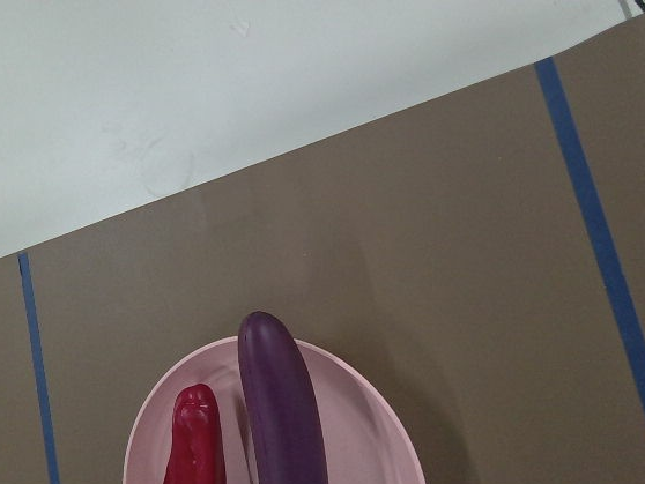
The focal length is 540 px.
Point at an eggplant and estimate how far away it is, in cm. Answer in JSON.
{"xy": [275, 378], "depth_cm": 29.2}
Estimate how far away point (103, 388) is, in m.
0.406
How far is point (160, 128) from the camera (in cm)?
51.5
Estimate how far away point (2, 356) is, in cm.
44.6
